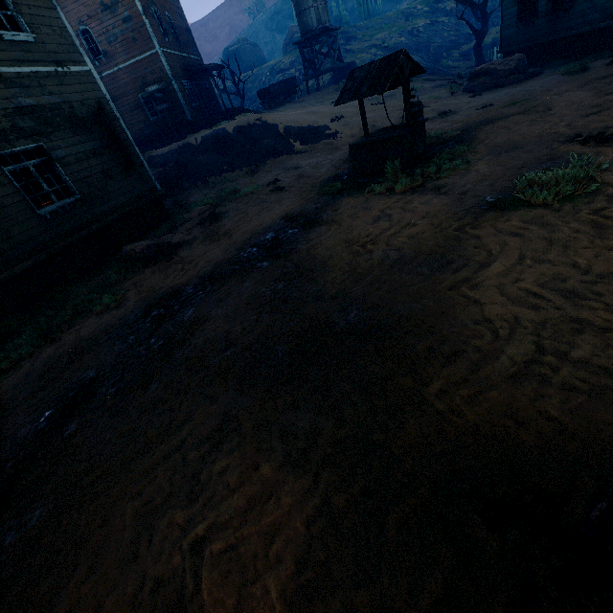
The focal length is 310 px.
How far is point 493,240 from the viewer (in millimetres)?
3711

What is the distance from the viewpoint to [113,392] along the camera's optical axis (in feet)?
12.5

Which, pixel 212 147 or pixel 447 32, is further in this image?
pixel 447 32

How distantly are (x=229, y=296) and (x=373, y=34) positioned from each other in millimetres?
44355

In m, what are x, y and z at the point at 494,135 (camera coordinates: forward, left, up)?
(7.38, -4.53, 4.11)

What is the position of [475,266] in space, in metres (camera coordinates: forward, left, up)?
(3.45, -1.90, 0.45)

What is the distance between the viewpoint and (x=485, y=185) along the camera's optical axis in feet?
16.9

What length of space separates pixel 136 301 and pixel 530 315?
6286 millimetres

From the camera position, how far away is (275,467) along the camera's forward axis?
230 cm

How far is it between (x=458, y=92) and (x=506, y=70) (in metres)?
2.17

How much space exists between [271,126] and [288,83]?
12.8 meters

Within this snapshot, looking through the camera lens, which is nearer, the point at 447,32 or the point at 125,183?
the point at 125,183

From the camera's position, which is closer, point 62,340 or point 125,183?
point 62,340

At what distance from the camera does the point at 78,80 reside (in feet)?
31.3

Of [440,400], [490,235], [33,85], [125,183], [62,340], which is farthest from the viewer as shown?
[125,183]

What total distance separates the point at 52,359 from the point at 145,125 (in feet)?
74.7

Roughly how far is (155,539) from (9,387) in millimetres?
4399

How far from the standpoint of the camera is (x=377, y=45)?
3303 cm

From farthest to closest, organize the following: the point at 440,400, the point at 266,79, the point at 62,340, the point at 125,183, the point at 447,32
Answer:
1. the point at 266,79
2. the point at 447,32
3. the point at 125,183
4. the point at 62,340
5. the point at 440,400

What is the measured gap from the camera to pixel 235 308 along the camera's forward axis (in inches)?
180

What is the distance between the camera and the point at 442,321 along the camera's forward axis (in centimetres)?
293

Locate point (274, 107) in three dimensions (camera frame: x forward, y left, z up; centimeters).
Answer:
(2509, 263, 1627)

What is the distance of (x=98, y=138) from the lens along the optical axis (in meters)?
9.94
